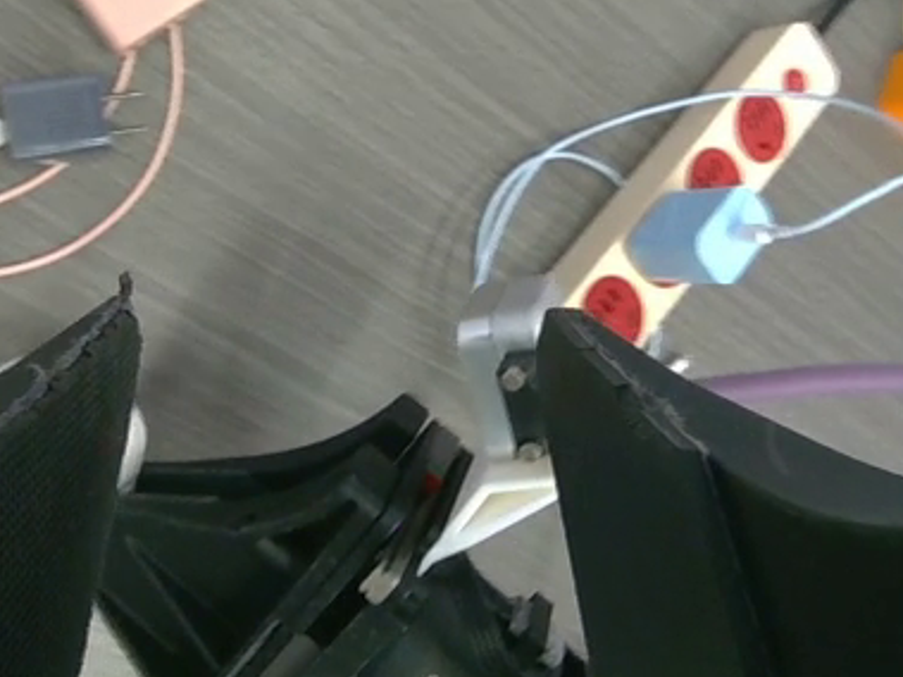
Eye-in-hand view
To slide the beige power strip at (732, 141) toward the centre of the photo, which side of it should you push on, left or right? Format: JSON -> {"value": "right"}
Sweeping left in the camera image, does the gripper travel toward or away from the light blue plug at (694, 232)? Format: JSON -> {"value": "away from"}
